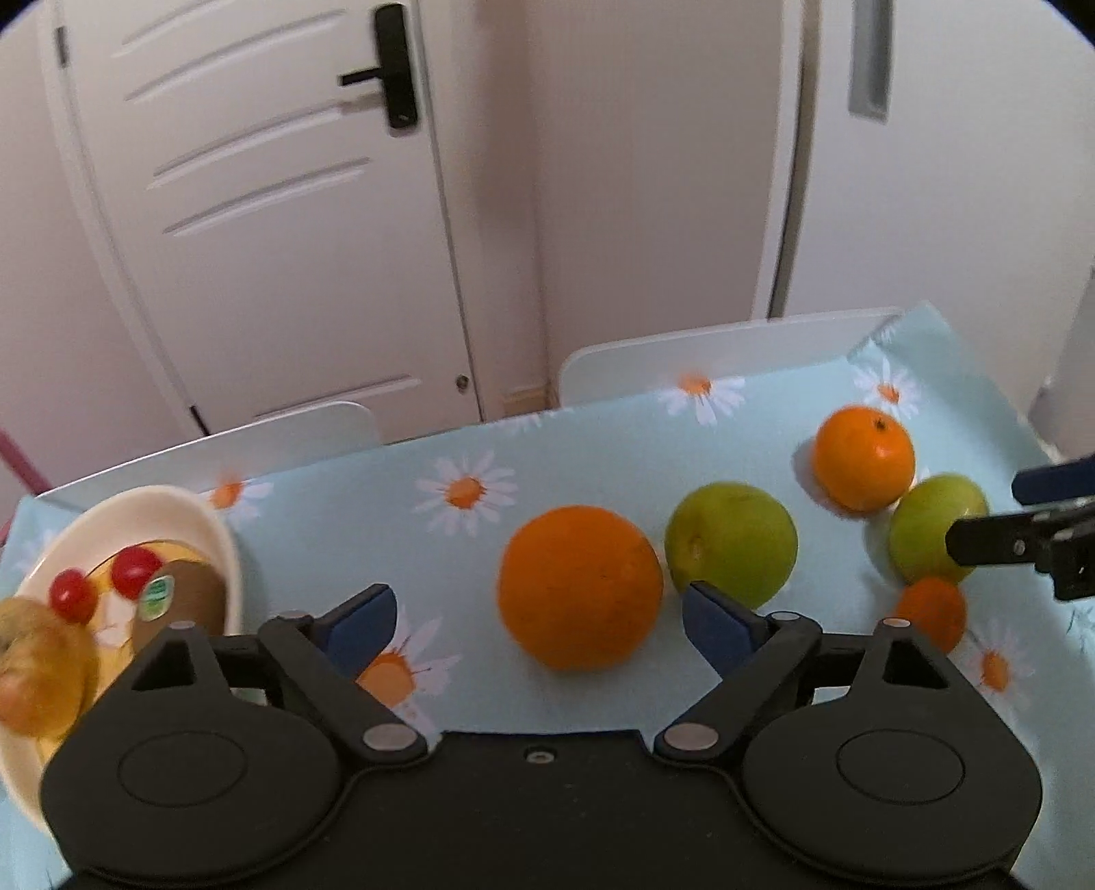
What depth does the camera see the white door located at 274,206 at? roughly 0.854 m
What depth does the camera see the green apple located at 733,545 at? roughly 0.175 m
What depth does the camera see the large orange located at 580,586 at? roughly 0.166 m
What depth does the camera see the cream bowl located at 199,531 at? roughly 0.218 m
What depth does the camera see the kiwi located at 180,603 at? roughly 0.168 m
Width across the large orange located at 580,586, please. roughly 0.060 m
